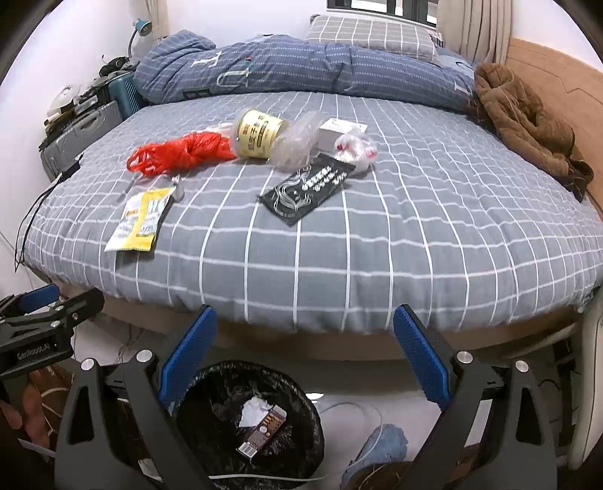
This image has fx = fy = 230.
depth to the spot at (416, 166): 35 cm
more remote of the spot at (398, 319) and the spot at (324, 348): The spot at (324, 348)
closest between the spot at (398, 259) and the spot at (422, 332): The spot at (422, 332)
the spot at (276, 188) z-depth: 27 cm
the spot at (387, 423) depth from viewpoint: 48 cm
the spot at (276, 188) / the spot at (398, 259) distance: 16 cm
